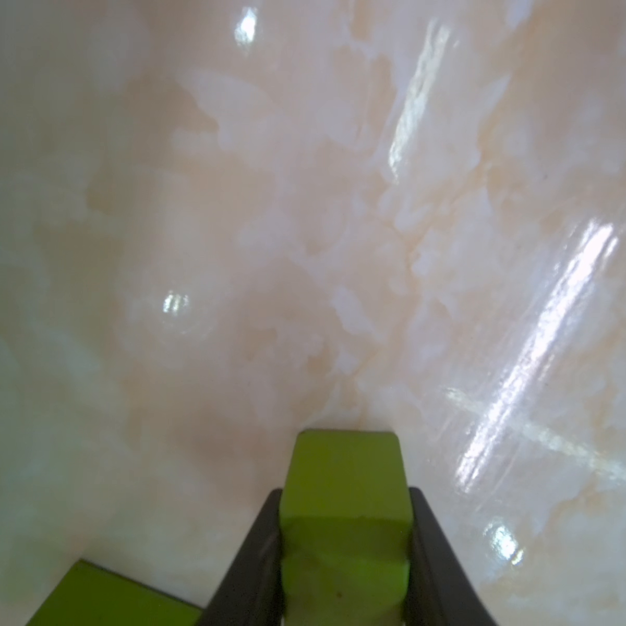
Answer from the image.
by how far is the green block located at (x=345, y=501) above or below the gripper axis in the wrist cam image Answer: I'd say 0.6 inches up.
